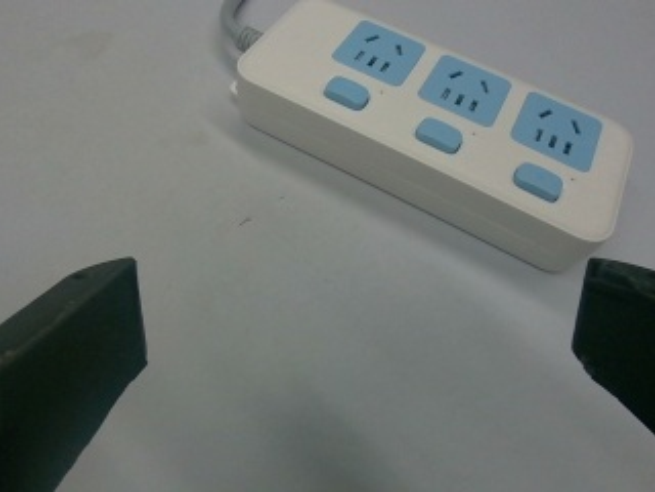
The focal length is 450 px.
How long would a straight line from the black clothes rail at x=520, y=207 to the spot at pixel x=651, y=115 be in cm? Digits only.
can't see any black clothes rail
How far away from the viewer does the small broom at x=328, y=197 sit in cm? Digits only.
not in the image
